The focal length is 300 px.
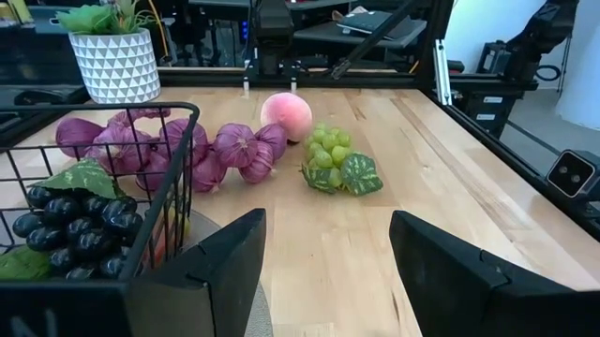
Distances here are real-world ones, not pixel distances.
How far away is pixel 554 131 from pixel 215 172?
3298 mm

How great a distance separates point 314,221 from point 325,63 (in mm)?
769

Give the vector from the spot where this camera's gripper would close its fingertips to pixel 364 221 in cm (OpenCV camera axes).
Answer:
(5.5, 3.3, 21.1)

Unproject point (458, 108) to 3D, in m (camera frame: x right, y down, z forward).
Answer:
(0.385, -0.157, 0.743)

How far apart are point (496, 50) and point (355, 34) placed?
3.19 meters

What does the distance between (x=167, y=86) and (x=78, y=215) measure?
0.56 m

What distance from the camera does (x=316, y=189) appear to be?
0.37 m

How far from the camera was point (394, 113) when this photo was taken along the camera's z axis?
58.7cm

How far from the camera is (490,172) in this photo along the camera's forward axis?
1.341 feet

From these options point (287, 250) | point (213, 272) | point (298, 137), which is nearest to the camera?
point (213, 272)

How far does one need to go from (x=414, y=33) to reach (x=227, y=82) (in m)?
0.62

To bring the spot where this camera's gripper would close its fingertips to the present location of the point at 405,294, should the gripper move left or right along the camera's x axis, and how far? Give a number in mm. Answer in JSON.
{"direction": "right", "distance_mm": 73}

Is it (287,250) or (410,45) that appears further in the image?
(410,45)

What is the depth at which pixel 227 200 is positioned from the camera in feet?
1.14

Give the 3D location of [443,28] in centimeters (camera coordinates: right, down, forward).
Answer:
(30.3, -30.9, 64.7)

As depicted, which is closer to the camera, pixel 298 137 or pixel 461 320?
pixel 461 320

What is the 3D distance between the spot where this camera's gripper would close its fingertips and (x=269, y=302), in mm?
156

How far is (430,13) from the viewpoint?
64.0cm

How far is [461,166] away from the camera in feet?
1.39

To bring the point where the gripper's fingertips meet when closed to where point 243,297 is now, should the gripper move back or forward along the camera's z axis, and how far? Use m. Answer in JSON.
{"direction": "back", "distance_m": 0.030}

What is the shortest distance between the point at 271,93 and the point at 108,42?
316mm

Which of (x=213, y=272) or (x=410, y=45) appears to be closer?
(x=213, y=272)

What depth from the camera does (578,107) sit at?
287.6 centimetres

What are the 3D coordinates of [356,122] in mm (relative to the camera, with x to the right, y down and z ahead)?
(97, -90, 547)

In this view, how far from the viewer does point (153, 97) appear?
63.0 cm

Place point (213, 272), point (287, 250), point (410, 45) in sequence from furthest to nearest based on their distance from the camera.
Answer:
point (410, 45), point (287, 250), point (213, 272)

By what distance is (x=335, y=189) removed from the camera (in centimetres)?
35.4
